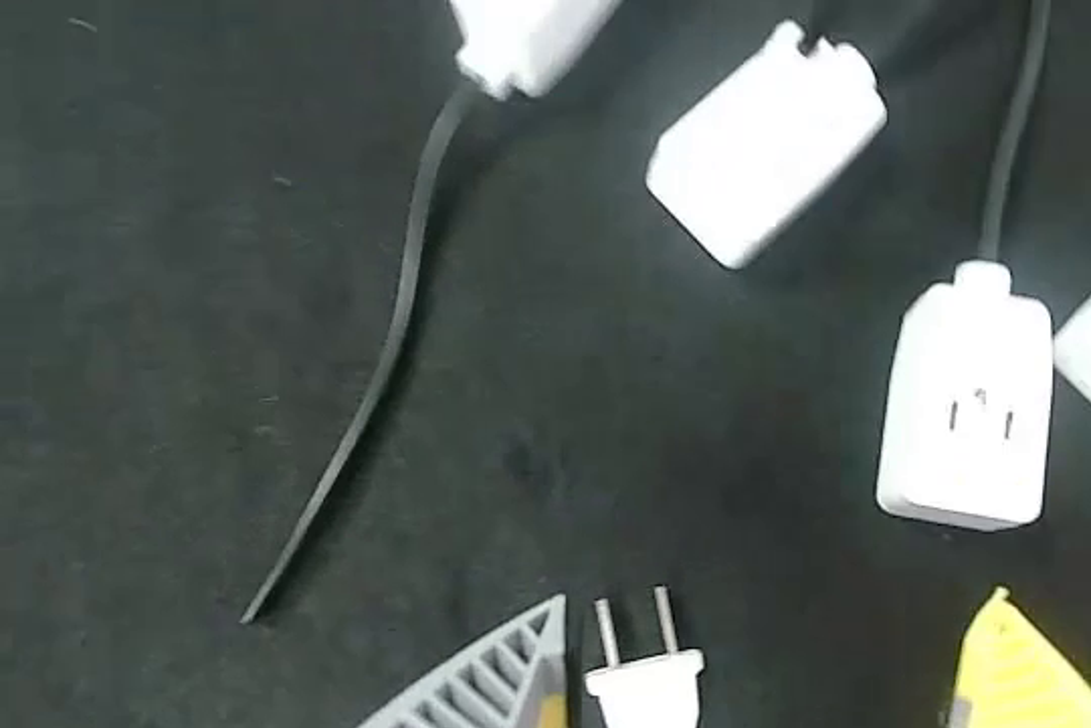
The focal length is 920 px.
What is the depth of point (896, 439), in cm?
19.8
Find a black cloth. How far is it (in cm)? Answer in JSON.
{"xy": [627, 415], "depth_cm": 20.7}
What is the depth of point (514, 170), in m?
0.214
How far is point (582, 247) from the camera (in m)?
0.212
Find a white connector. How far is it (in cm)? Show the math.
Pixel: (649, 696)
Edge pixels: (603, 715), (698, 719)
Size in pixels = √((698 - 603)² + (719 - 715)²) = 95 px
True size ≈ 2.0 cm
Depth = focal length · true size / size in pixels = 920 · 2.0 / 95 = 19.4 cm
